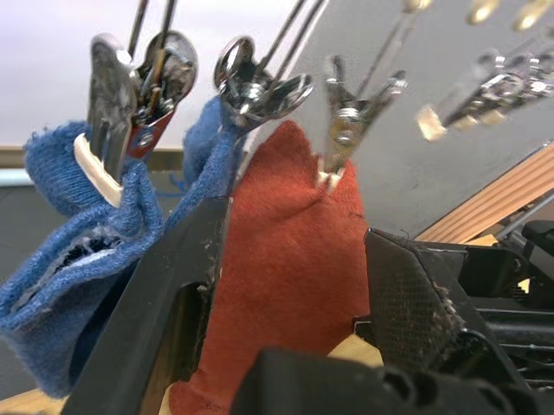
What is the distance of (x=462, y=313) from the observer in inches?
2.57

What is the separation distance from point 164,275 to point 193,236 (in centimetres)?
1.3

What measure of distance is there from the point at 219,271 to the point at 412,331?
0.144 feet

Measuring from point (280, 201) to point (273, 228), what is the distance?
0.01 meters

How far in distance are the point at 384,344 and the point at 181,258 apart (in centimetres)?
5.4

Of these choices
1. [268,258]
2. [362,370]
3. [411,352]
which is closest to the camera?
[362,370]

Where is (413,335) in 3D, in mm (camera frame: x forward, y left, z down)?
(73, -29, 27)

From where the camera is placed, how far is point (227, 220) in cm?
8.8

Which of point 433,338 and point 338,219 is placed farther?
point 338,219

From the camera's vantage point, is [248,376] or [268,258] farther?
[268,258]

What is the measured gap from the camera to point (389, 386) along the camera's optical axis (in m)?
0.05

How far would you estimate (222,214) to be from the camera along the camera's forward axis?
86mm

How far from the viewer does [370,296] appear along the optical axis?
0.10 meters

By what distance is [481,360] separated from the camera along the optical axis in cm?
6.1

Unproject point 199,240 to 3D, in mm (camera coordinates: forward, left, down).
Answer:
(75, 17, 7)

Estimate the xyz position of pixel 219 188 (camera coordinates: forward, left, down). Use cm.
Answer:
(10.8, 1.9, -0.6)

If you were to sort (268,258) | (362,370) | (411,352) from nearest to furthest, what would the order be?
(362,370) < (411,352) < (268,258)

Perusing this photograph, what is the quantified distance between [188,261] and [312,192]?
0.247ft

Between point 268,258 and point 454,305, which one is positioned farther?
point 268,258

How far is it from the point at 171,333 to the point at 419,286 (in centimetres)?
5.2

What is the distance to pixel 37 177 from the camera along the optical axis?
0.11 m

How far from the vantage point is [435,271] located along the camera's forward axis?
76mm

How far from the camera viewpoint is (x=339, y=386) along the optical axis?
48 mm
